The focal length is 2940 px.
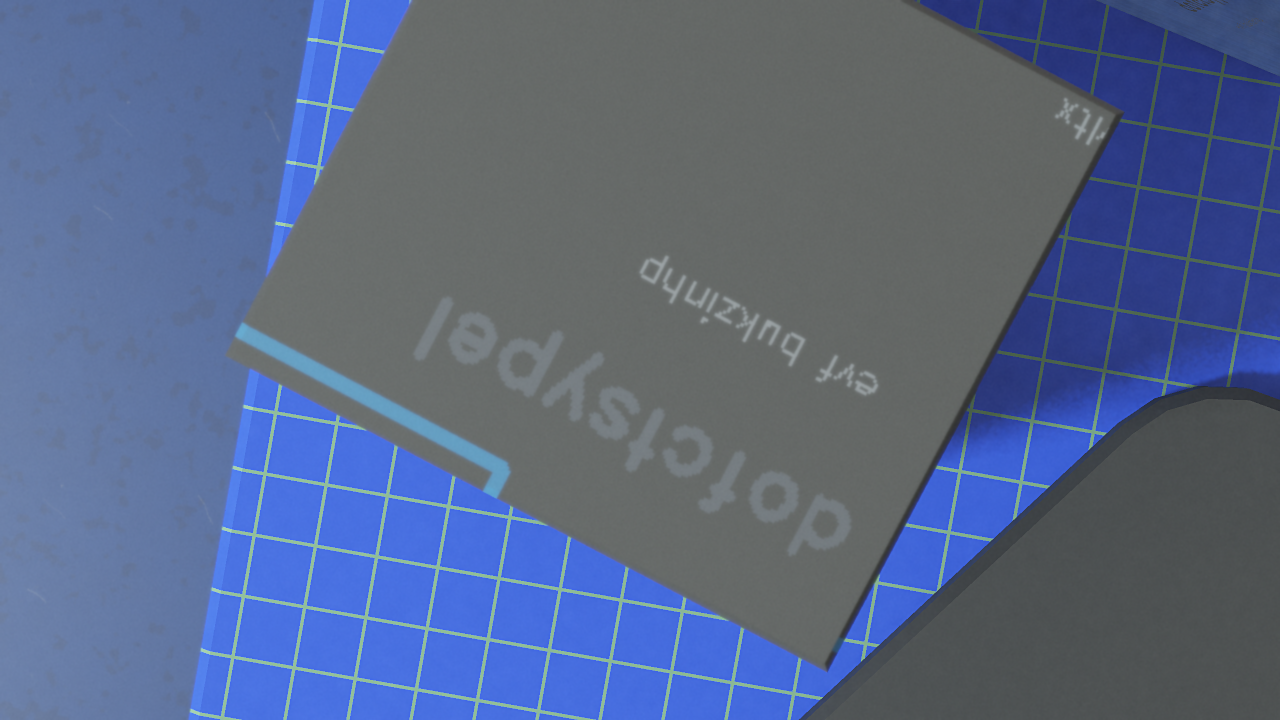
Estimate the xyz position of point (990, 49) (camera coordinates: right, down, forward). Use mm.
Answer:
(36, -32, 305)

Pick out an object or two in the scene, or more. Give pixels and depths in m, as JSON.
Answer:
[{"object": "box", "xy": [682, 274], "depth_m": 0.306}]

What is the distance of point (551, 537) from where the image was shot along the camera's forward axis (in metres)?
0.527

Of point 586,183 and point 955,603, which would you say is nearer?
point 586,183

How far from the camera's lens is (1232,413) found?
51.7 centimetres

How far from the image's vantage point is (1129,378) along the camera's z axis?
1.729ft

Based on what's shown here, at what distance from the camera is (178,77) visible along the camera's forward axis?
4.750 ft

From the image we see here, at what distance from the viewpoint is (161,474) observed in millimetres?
1453

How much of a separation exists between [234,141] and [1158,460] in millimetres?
984

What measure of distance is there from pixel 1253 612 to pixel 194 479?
0.991 m

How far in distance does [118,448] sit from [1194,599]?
39.37 inches

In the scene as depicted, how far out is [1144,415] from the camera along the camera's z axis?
20.41 inches

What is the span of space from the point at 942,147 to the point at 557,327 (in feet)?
0.145

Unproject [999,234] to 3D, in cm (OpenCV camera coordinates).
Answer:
(3.7, -1.3, 30.5)

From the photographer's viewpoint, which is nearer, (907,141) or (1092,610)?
(907,141)

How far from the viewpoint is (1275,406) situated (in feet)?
1.698

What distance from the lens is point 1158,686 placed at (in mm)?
518
